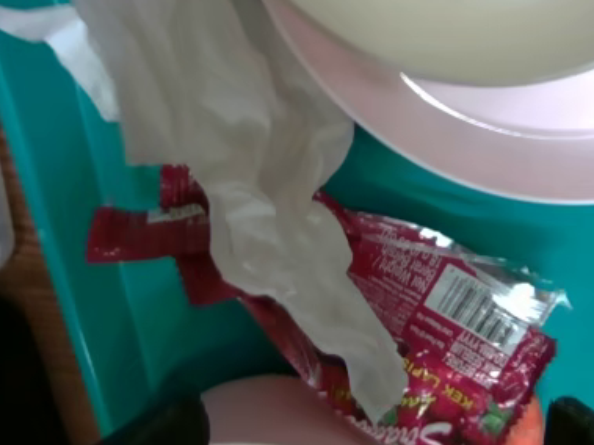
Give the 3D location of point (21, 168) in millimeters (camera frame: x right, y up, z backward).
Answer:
(-80, 16, -165)

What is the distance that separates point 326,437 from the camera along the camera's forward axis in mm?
159

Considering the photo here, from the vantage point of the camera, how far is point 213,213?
4.35 inches

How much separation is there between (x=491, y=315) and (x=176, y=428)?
10.7 centimetres

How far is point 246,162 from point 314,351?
7.1 cm

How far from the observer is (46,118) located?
16.3 cm

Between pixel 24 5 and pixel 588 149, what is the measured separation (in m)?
0.160

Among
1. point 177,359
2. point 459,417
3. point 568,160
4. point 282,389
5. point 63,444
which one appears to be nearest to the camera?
point 568,160

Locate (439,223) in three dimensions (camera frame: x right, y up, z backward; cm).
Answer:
(4.7, 0.0, -16.4)

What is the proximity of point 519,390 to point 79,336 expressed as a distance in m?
0.151

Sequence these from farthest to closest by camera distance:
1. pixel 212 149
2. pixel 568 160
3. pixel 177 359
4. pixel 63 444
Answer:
pixel 63 444, pixel 177 359, pixel 568 160, pixel 212 149

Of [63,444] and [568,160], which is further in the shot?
[63,444]

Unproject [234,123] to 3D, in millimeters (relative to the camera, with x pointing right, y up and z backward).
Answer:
(-13, 22, -115)

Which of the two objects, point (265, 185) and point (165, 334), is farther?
point (165, 334)

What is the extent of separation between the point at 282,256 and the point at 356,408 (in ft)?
0.245

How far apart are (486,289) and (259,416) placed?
84 mm

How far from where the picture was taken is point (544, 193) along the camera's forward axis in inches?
5.25

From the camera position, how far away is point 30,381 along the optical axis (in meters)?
0.210

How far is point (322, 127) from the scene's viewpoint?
13.3 cm

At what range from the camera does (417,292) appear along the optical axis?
0.162m

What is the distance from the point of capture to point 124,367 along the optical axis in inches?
7.98

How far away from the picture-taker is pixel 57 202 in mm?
172

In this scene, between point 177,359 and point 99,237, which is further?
point 177,359
